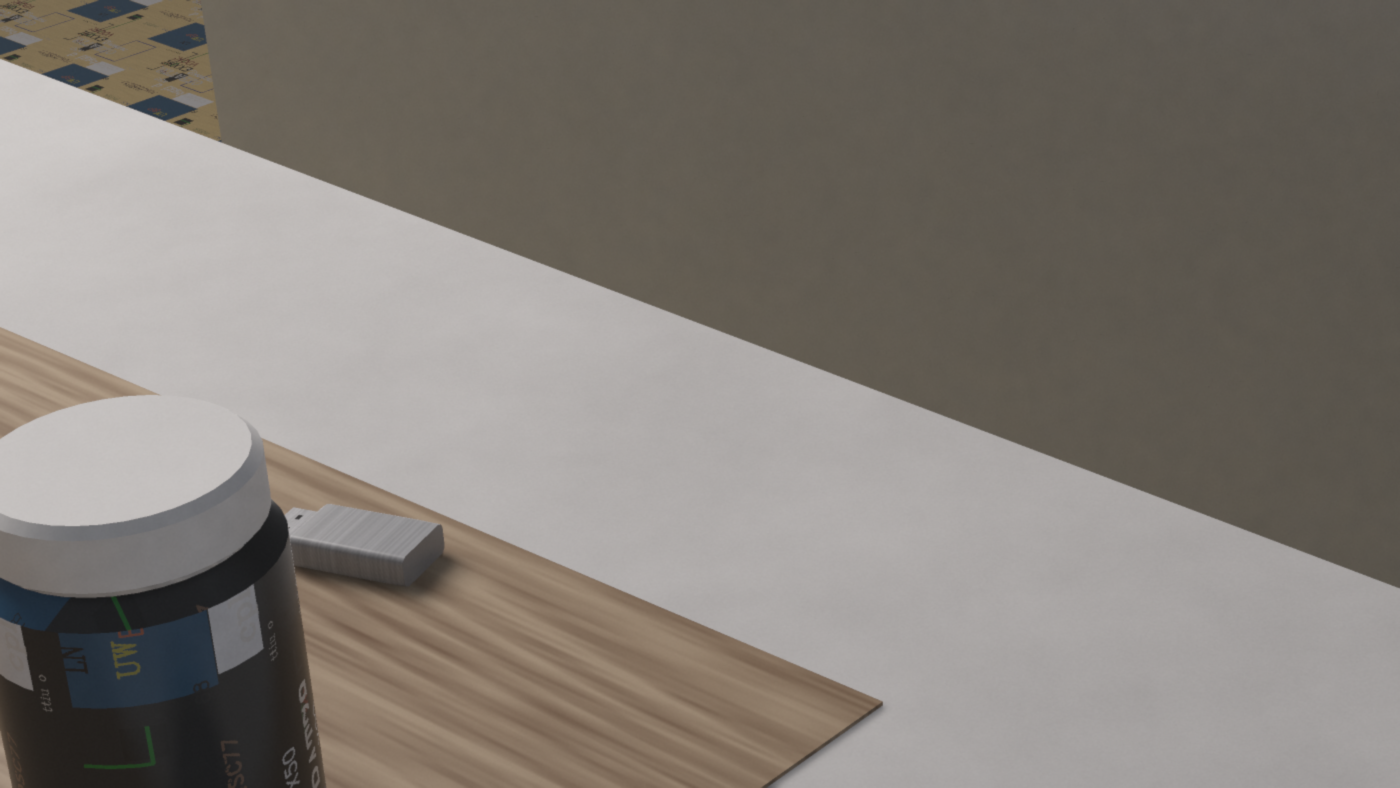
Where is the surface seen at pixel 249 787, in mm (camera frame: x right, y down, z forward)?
(-86, 75, 524)

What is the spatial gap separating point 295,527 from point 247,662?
0.531 ft

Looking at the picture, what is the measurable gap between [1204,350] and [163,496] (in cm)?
53.6

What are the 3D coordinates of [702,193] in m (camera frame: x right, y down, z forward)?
(0.001, -0.082, 1.126)

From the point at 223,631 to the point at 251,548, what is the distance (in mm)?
17

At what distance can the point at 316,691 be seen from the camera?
0.620 meters

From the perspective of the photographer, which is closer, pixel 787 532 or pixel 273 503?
pixel 273 503

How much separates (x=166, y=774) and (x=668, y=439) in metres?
0.234

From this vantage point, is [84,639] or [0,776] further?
[0,776]

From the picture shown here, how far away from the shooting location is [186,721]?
510mm

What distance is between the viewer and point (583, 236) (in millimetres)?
1194

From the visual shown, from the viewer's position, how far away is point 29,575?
499 millimetres

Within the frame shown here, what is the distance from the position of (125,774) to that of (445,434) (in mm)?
230

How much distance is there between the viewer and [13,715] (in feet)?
1.698

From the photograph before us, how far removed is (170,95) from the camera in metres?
2.932

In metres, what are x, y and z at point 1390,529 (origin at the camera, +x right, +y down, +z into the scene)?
(0.233, 0.046, 0.930)

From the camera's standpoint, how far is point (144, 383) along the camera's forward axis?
2.526 ft

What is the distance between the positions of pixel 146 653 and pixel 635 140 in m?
0.665

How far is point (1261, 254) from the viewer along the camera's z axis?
3.042 ft

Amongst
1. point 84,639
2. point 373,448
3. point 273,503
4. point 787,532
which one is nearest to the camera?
point 84,639

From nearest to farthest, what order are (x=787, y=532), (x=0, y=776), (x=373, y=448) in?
(x=0, y=776) < (x=787, y=532) < (x=373, y=448)

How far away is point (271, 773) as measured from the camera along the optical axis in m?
0.527
